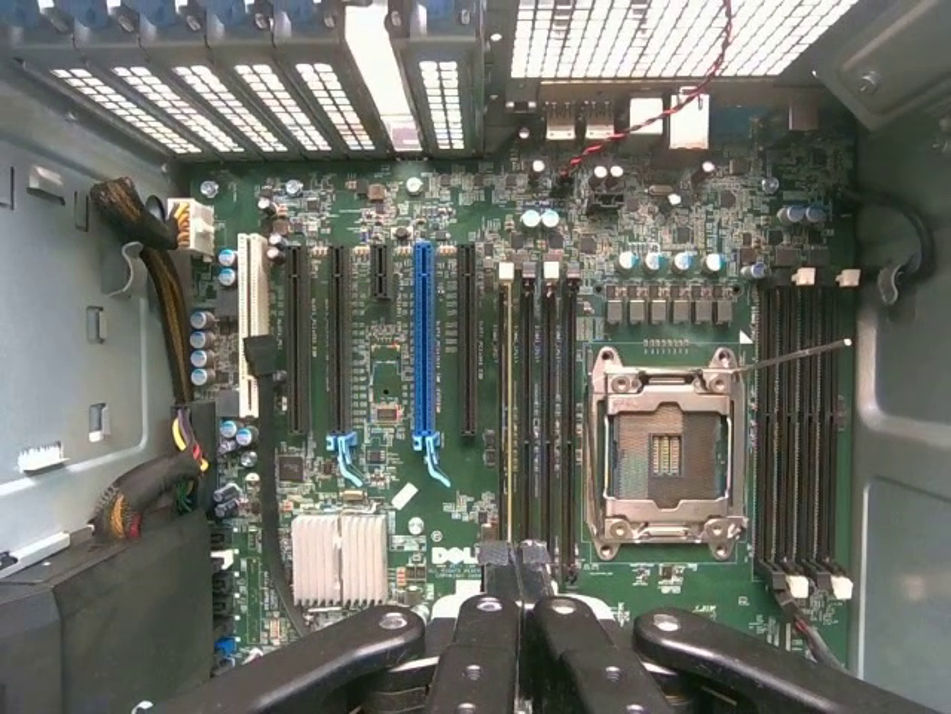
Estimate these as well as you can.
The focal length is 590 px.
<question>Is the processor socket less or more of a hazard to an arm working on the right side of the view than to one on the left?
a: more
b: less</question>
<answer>a</answer>
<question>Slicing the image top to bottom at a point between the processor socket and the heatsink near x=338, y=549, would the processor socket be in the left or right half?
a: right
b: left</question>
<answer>a</answer>
